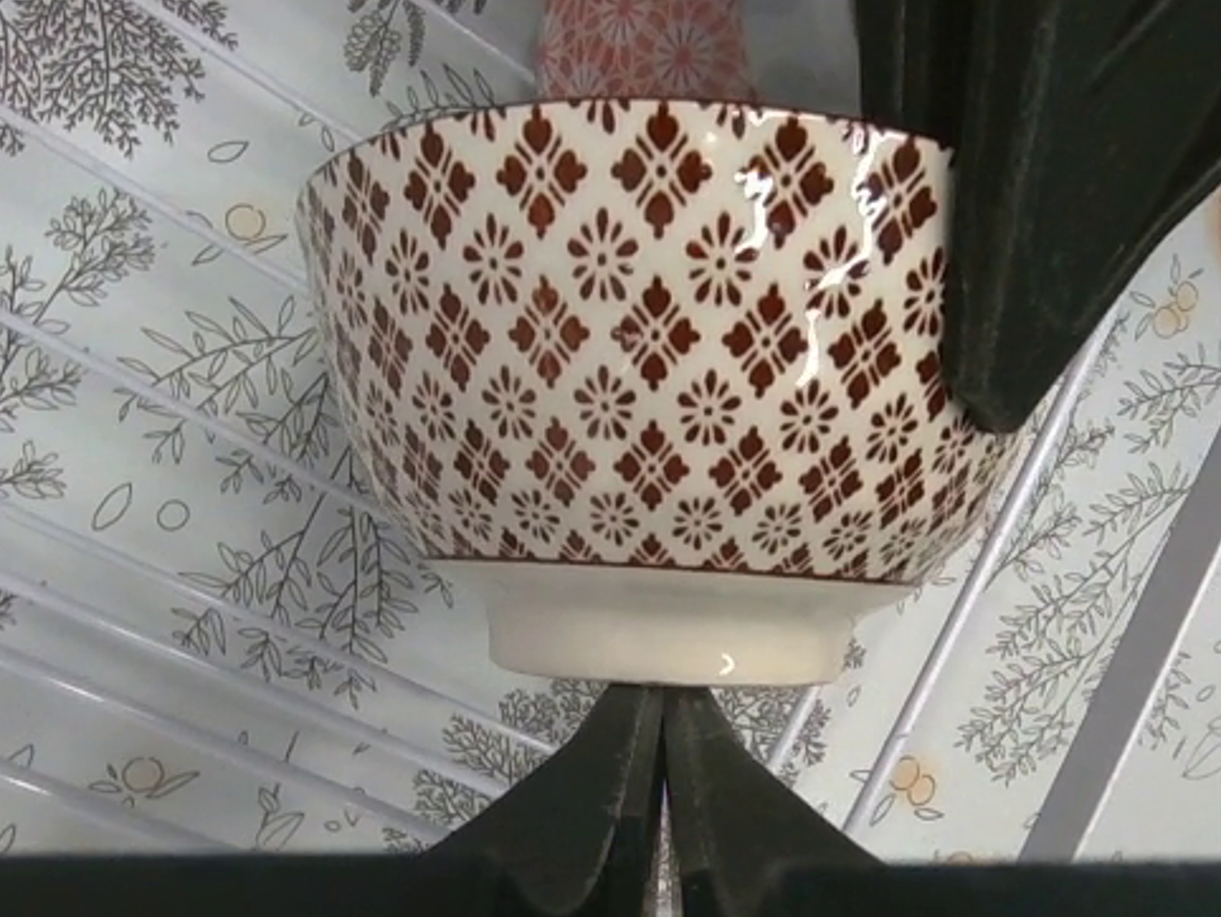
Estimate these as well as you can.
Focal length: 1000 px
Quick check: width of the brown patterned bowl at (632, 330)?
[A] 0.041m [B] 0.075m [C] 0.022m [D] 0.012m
[B]
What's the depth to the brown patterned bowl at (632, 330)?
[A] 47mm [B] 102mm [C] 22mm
[B]
